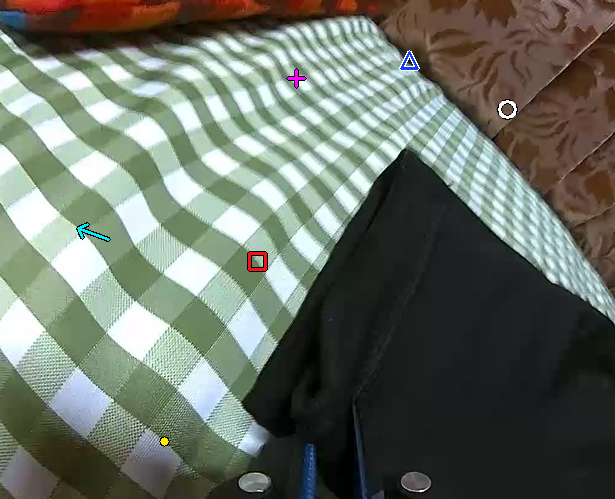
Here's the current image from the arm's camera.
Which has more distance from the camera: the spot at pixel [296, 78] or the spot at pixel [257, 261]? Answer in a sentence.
It's the spot at pixel [296, 78].
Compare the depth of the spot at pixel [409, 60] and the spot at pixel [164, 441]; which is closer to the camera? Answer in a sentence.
I'd say the spot at pixel [164, 441].
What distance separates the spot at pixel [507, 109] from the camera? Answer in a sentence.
It's 0.444 meters away.
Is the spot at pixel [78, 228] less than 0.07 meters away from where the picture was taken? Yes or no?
No
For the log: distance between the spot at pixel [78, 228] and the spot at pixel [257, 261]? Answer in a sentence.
That's roughly 0.069 meters.
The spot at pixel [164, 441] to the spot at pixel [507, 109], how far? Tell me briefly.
Just about 0.535 meters.
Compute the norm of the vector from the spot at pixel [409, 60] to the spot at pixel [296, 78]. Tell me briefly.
approx 0.289 meters
